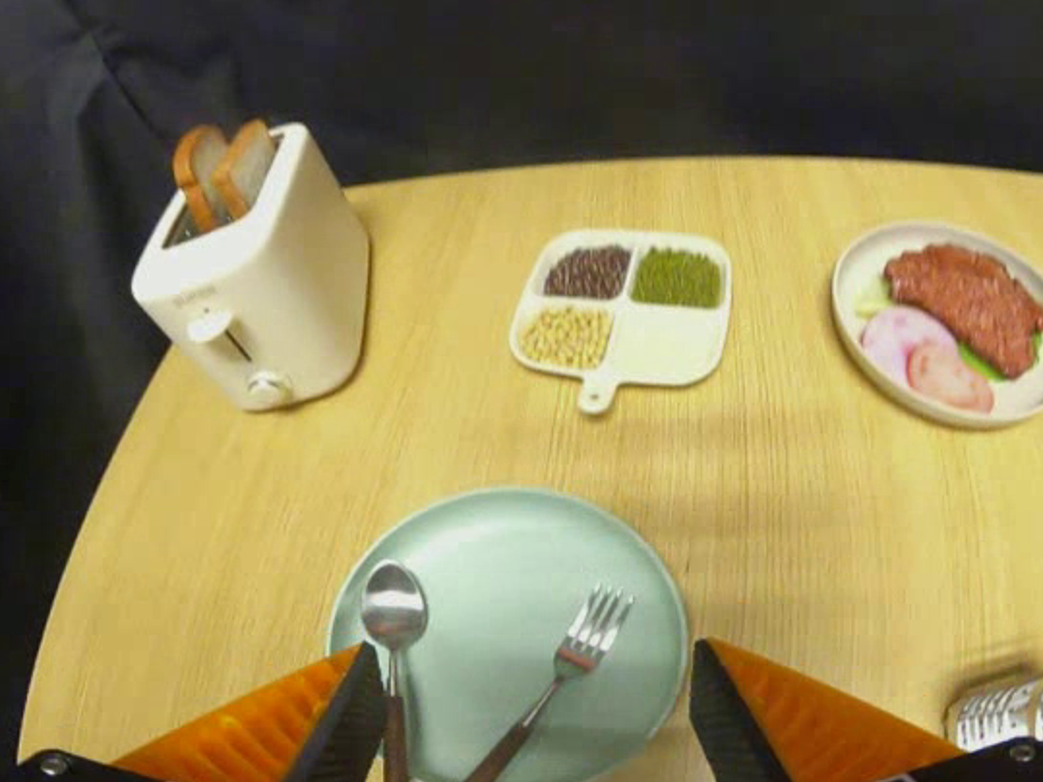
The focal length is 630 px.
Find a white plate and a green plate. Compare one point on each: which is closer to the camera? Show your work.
White plate: pixel (662, 335), depth ~ 44.3 cm
Green plate: pixel (507, 552), depth ~ 36.5 cm
Depths: 36.5 < 44.3
Answer: green plate
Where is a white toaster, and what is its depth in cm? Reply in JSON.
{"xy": [250, 291], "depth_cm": 37.4}
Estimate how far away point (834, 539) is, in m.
0.34
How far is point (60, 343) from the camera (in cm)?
73.6
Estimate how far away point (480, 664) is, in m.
0.33
